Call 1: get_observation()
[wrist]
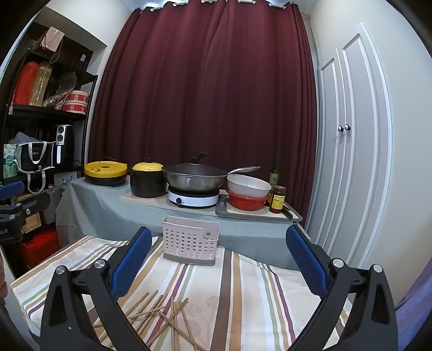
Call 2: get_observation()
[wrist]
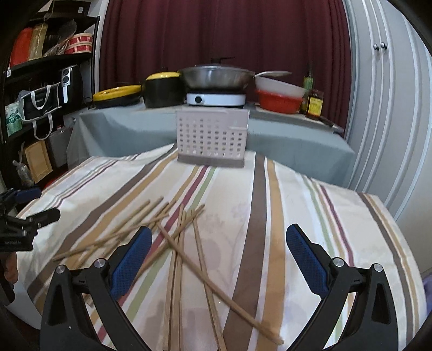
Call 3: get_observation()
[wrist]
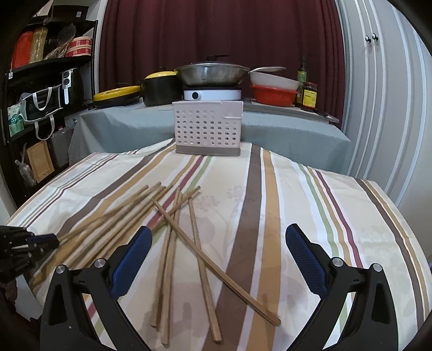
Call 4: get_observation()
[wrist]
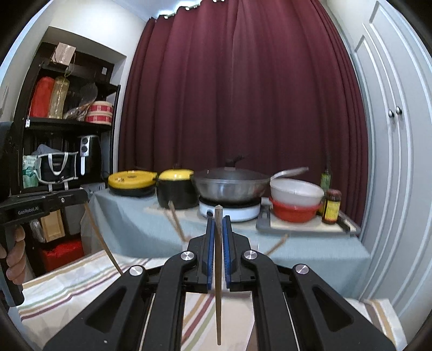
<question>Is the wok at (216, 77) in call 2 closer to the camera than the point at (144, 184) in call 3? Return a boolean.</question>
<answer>False</answer>
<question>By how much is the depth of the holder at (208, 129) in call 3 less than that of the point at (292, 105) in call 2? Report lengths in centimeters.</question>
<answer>13.3</answer>
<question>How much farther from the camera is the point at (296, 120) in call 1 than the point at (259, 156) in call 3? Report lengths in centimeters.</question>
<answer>44.4</answer>
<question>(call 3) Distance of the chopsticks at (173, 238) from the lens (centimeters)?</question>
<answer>20.8</answer>
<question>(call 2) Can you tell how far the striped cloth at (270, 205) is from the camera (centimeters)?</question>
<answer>31.2</answer>
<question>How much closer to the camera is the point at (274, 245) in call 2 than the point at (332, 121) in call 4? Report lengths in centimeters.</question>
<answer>51.3</answer>
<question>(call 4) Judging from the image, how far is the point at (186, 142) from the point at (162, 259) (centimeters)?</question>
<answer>81.0</answer>
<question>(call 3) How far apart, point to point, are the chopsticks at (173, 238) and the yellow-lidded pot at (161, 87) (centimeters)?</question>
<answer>70.4</answer>
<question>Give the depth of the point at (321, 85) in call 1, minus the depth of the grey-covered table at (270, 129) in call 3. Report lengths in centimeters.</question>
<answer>38.4</answer>
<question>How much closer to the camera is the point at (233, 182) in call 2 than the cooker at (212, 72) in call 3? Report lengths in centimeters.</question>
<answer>14.1</answer>
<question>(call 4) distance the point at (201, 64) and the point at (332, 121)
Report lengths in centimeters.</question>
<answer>94.8</answer>
